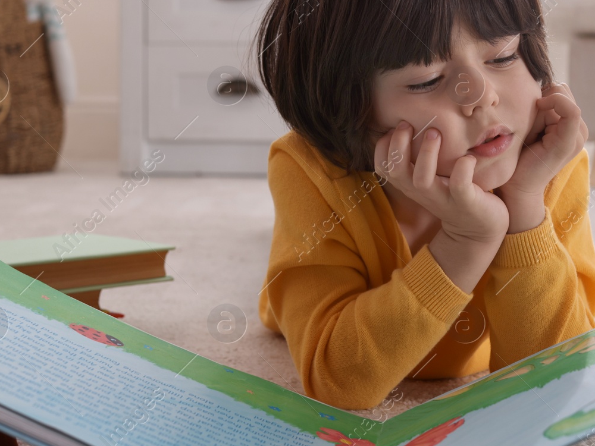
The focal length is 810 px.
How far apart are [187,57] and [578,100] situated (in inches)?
40.2

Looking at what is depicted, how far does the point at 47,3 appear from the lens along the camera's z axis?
225 centimetres

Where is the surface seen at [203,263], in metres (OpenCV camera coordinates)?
(-0.12, 0.05, 1.07)

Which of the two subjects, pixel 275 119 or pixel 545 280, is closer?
pixel 545 280

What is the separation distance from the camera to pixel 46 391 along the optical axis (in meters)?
0.35

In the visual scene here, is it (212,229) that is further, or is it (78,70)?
(78,70)

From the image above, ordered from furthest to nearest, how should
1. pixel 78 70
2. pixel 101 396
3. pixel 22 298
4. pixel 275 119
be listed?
pixel 78 70 > pixel 275 119 > pixel 22 298 > pixel 101 396

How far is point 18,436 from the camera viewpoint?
330mm

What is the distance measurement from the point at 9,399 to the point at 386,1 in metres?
0.33

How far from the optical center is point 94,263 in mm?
741

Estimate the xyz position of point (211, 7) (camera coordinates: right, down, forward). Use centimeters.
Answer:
(-23, -58, 217)

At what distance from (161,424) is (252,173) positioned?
189cm

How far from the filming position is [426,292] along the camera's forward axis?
52cm

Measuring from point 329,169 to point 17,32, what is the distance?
72.0 inches

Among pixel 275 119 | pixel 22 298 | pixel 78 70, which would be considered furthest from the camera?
pixel 78 70

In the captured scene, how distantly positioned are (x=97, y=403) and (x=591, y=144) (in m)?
2.29

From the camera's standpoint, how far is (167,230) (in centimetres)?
131

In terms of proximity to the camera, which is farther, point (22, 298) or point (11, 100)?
point (11, 100)

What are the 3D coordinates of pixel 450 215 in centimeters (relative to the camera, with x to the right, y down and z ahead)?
(10, 0, 52)

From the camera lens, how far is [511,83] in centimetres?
53

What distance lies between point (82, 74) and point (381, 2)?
250cm

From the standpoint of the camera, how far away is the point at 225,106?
2.20 metres

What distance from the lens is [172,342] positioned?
74 cm
